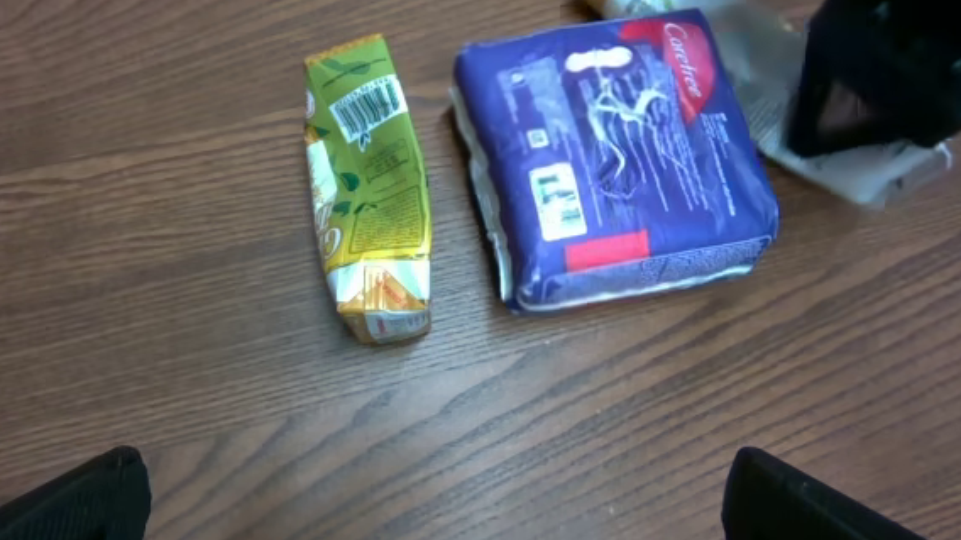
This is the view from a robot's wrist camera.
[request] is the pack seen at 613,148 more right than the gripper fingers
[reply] yes
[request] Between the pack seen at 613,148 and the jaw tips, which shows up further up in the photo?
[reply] the pack seen at 613,148
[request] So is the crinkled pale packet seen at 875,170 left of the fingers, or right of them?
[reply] right
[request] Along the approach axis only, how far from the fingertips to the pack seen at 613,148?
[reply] 17.2 cm
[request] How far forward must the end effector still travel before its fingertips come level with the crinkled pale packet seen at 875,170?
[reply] 20.3 cm
